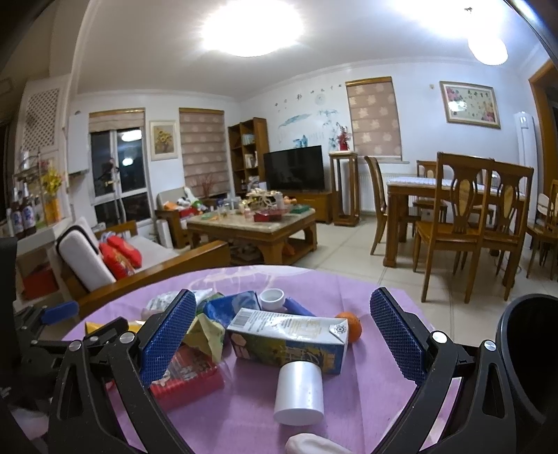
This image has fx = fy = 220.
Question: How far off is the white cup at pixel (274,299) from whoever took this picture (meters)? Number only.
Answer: 0.31

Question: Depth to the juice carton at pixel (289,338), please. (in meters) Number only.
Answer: 0.18

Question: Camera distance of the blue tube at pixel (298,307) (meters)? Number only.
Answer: 0.28

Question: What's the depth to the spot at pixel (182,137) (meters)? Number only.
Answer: 3.51

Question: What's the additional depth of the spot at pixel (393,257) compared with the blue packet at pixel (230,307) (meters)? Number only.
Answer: 1.54

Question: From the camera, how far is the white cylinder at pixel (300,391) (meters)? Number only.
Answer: 0.13

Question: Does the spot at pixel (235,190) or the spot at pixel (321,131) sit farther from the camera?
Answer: spot at pixel (235,190)

